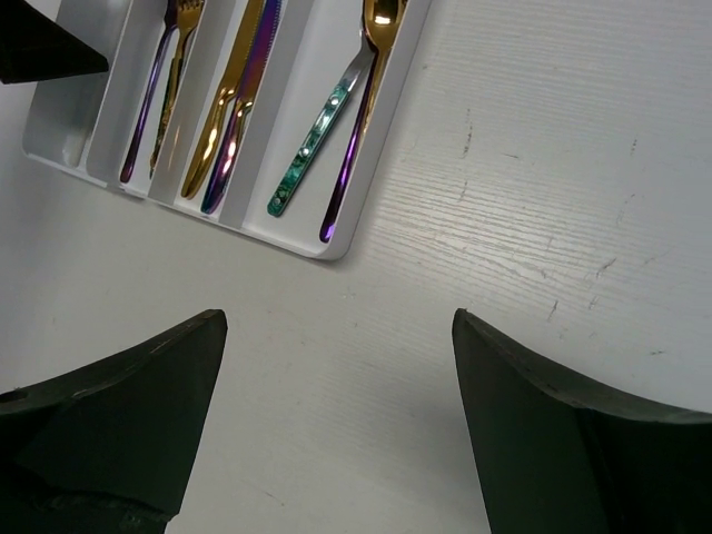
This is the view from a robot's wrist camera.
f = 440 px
Looking at this photo, is the gold spoon at 379,45 or the gold knife at 220,109 farther from where the picture was taken?
the gold knife
I'd like the distance from the camera to the teal-handled utensil at 317,145. (in centimeters) Roughly is fine.
35 centimeters
The tray at 333,247: more than 50 centimeters from the lens or not?
no
Estimate, in the real 3D scene, the distance from the tray at 333,247 to the gold spoon at 379,45. (in centimeters) Roughly is fine.
16 centimeters
The gold knife at 220,109 from the teal-handled utensil at 317,145, distance (centimeters)? Roughly is fine.
11 centimeters
